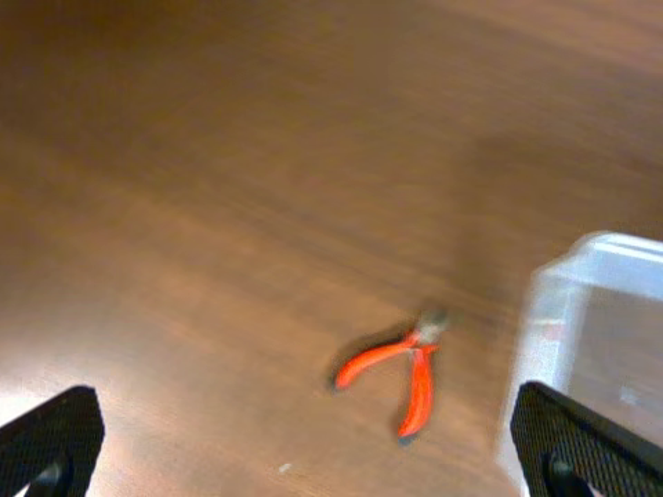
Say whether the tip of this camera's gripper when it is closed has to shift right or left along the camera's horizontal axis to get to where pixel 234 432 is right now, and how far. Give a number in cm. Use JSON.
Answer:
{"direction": "left", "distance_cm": 7.6}

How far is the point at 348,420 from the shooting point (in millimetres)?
367

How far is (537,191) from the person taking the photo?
1.287ft

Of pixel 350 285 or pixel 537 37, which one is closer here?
pixel 350 285

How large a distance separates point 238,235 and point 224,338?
0.300 feet

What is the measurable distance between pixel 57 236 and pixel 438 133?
364 mm

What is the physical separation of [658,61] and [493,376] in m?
0.315

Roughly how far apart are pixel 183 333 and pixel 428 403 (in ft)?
0.703

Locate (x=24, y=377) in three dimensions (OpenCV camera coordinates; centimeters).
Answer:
(-27.5, 11.6, 38.5)

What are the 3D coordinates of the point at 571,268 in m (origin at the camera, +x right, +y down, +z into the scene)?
(0.198, 0.017, 0.379)

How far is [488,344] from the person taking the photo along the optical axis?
37.2cm

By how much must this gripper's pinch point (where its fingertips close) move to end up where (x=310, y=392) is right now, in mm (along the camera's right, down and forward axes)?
(-13, 86, 277)

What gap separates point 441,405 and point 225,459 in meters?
0.182

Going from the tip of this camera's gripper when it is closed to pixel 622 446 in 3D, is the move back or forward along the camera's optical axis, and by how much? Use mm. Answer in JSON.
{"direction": "back", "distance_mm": 28}

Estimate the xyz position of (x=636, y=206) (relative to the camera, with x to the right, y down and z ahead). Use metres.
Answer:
(0.256, -0.035, 0.386)

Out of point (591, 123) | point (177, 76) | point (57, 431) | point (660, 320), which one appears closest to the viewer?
point (57, 431)

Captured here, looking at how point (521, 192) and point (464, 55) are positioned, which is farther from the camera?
point (464, 55)

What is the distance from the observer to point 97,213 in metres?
0.408

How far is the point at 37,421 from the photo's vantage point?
0.072 metres

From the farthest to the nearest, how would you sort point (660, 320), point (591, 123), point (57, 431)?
1. point (591, 123)
2. point (660, 320)
3. point (57, 431)

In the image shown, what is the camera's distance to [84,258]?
40.1 centimetres

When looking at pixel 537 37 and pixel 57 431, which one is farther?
pixel 537 37

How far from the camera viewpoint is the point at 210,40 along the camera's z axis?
434 mm

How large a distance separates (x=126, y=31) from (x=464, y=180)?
363 mm

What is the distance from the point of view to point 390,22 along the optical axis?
0.428m

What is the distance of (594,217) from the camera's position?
386 millimetres

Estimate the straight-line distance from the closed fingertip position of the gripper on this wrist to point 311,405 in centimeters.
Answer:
29.1
